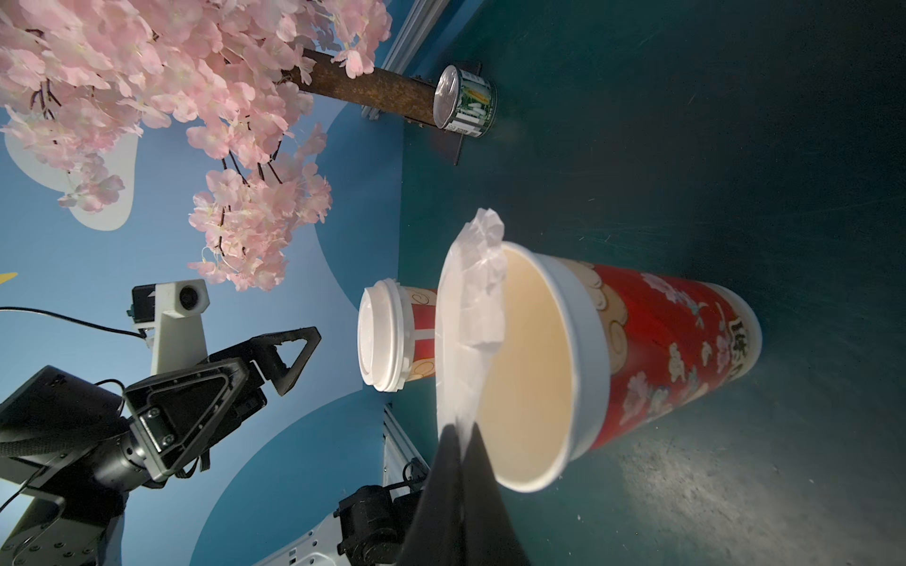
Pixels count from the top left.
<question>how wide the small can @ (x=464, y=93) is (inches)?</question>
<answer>3.6 inches</answer>
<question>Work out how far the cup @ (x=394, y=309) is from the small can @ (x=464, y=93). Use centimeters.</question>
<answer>29.3 centimeters</answer>
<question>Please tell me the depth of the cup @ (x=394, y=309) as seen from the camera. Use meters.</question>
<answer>0.254 meters</answer>
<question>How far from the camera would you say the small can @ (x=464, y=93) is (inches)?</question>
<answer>16.2 inches</answer>
